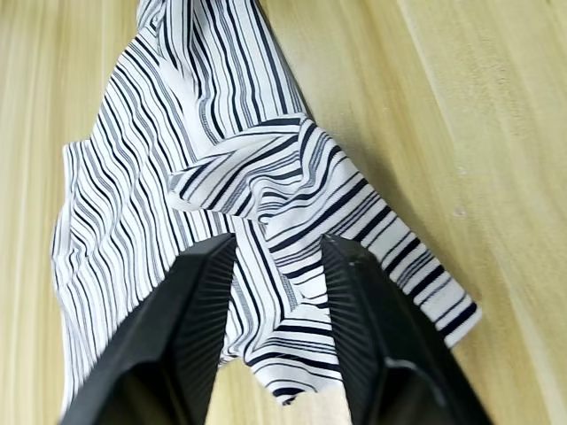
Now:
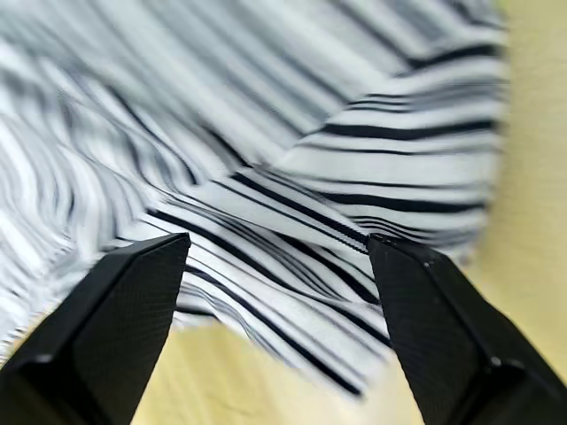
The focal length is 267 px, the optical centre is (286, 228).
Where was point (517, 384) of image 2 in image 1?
on the gripper
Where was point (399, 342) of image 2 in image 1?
on the gripper
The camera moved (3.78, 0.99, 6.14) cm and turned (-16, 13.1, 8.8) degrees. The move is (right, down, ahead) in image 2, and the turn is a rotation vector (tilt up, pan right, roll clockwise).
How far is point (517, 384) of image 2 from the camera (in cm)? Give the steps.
In image 1: it moves with the camera, so can't triangulate
Estimated depth ≈ 4.5 cm
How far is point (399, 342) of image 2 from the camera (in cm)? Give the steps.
In image 1: it moves with the camera, so can't triangulate
Estimated depth ≈ 8.1 cm
